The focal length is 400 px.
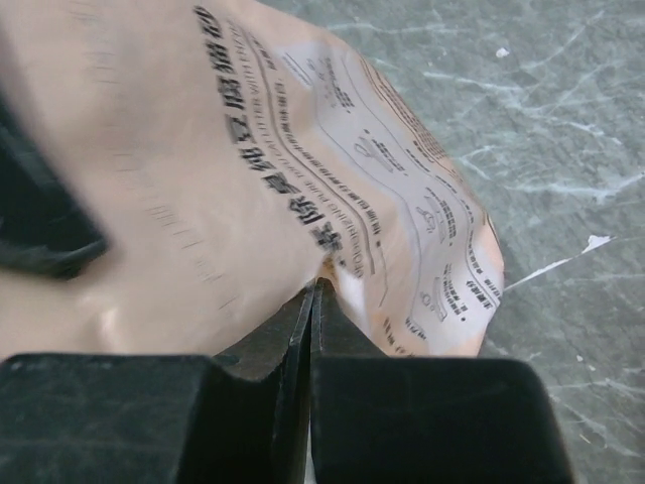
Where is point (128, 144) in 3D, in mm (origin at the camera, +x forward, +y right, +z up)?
(99, -51, 24)

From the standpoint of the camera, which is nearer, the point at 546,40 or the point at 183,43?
the point at 183,43

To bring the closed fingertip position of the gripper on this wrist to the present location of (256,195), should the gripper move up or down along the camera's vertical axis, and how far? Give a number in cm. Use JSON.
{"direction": "up", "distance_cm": 3.3}

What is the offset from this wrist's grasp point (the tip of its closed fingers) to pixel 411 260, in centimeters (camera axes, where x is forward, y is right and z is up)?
(2.7, 4.2, 0.9)

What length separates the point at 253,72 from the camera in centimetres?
14.4

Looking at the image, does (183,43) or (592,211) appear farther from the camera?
(592,211)

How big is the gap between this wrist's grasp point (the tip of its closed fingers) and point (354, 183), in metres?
0.049

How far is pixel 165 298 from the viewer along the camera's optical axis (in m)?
0.088

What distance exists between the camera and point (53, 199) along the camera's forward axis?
75mm

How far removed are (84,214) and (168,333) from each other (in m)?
0.030

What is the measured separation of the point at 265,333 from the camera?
91 mm

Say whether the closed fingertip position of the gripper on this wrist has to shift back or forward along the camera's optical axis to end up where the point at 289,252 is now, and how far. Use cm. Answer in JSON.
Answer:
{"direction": "back", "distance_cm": 2.7}

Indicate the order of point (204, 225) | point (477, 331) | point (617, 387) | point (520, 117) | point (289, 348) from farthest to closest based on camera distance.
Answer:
1. point (520, 117)
2. point (617, 387)
3. point (477, 331)
4. point (204, 225)
5. point (289, 348)

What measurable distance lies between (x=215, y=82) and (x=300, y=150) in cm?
4.2

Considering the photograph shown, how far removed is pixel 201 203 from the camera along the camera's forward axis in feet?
0.360

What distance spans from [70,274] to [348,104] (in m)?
0.157

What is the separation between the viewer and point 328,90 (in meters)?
0.190

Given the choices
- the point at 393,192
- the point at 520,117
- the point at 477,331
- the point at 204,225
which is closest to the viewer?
the point at 204,225

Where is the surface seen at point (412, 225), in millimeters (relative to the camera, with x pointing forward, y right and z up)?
(179, 37, 7)

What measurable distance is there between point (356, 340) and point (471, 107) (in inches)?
12.02

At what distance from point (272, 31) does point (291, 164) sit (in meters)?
0.069

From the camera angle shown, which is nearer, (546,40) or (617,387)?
(617,387)

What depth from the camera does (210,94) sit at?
12.5 cm

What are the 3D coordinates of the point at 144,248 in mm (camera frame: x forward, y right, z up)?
(89, -42, -2)

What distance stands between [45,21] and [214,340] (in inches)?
3.15

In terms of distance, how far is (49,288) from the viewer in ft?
0.243

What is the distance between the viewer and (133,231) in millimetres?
89
